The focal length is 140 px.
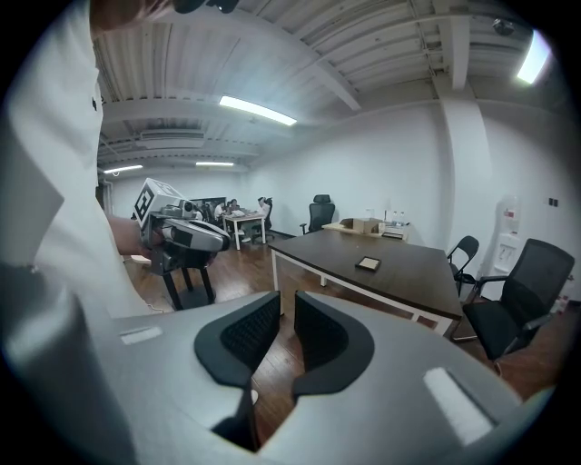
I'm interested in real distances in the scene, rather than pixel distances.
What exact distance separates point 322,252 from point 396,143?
78.48 inches

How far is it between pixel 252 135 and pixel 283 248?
3.36 metres

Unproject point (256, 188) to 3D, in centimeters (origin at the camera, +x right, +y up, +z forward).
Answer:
(-108.2, 131.3, 412.8)

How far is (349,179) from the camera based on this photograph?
2112 mm

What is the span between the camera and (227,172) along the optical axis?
4.25 meters

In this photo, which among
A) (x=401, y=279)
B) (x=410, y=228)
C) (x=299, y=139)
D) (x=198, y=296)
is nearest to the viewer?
(x=401, y=279)

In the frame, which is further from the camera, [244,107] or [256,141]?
[256,141]

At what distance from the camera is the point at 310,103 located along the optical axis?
6.000ft

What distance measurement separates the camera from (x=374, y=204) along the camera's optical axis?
1904 millimetres

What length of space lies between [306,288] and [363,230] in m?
0.89

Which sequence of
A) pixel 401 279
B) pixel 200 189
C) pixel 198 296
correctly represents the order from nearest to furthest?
pixel 401 279 < pixel 198 296 < pixel 200 189

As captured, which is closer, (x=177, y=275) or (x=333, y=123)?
(x=177, y=275)

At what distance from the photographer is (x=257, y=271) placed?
1.86 meters

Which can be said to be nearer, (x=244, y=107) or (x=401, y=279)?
(x=401, y=279)

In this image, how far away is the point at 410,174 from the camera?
1447 millimetres

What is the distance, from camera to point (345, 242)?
100.6cm

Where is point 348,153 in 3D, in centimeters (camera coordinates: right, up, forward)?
(95.1, 129.4, 203.0)

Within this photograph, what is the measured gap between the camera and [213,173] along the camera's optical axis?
3.98 m

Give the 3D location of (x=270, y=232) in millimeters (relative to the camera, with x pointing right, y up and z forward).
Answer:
(-593, -44, 3839)

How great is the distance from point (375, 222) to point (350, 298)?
0.82 metres

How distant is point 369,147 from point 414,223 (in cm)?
130.1

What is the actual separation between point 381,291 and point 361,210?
1893mm

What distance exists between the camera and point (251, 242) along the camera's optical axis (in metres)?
3.12
